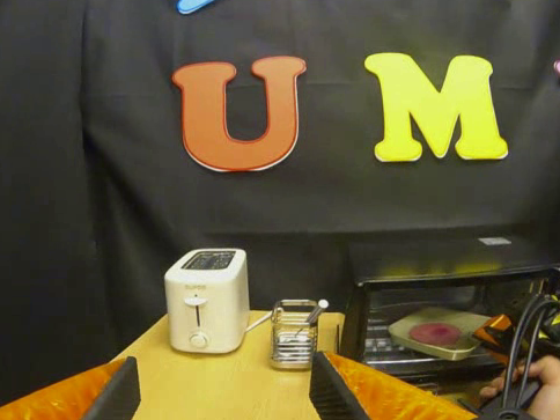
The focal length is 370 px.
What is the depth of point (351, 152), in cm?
74.7
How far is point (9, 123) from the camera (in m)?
0.64
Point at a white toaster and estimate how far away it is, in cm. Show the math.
Pixel: (211, 272)
Edges: (167, 301), (248, 301)
Size in the image = 248 - 167 = 81 px
Physical size ≈ 12.4 cm
Distance = focal length · physical size / size in the image = 370 · 12.4 / 81 = 56.6 cm
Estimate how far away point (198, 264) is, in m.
0.58
